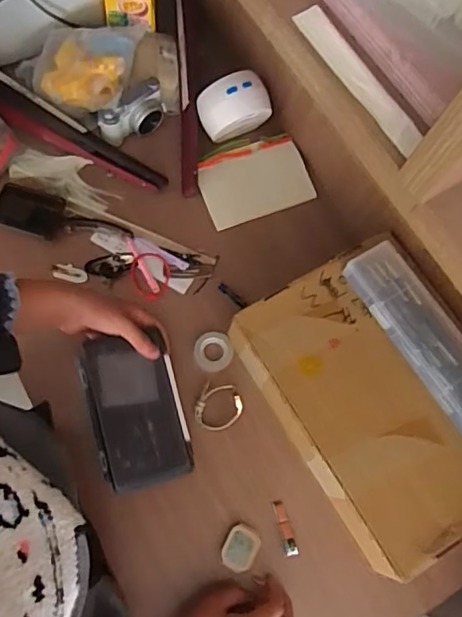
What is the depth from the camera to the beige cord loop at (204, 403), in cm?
65.4
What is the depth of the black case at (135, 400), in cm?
60.8
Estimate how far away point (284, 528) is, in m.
0.607
